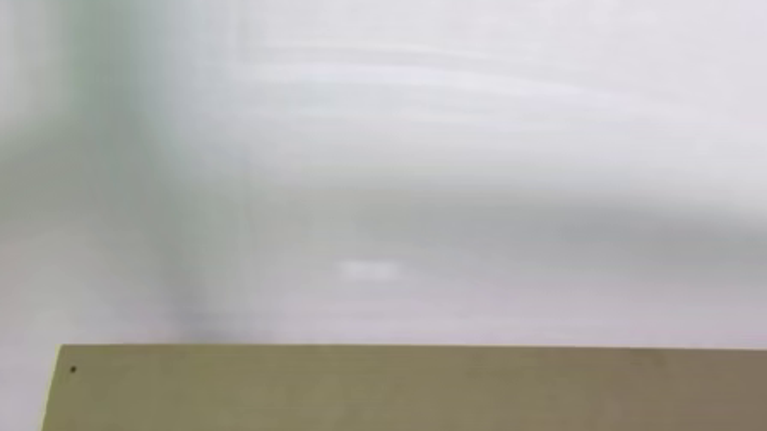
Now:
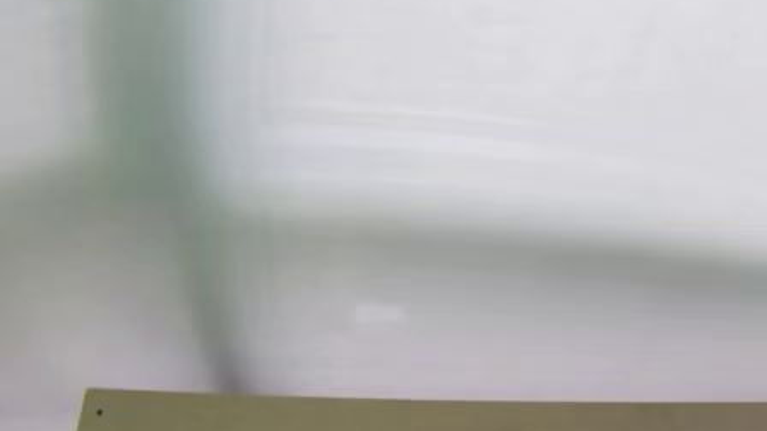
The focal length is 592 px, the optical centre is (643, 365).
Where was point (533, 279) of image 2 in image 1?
[520, 225]
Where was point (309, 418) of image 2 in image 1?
[287, 374]
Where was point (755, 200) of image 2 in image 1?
[753, 144]
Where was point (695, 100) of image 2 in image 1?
[692, 36]
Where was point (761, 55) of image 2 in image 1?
out of view
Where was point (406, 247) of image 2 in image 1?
[387, 192]
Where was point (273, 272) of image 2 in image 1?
[248, 223]
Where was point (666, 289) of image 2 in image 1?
[659, 236]
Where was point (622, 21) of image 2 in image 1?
out of view
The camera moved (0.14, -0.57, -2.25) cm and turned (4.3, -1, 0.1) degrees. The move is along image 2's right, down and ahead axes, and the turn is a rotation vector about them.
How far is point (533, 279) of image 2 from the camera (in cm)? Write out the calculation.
Same point in image 1: (520, 225)
Lens distortion: small
With the camera's turn undone = (520, 225) rotated by (-4.3, 1, -0.1) degrees = (532, 272)
Shift in y = 272 - 279 = -7 px, too small to triangulate
Estimated depth ≈ 52.3 cm
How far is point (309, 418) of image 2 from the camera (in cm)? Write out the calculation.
Same point in image 1: (287, 374)
Lens distortion: too large to triangulate
Estimated depth ≈ 46.7 cm
